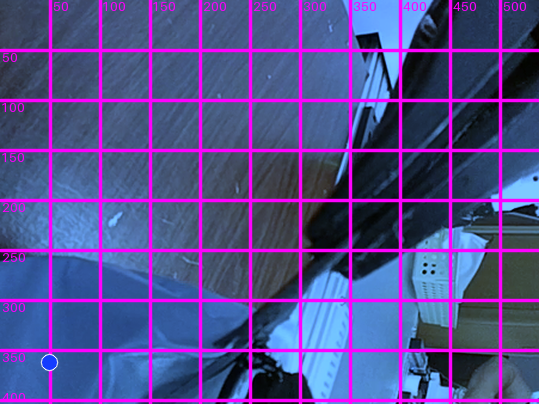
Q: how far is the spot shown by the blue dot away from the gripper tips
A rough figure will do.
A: That's about 6cm.
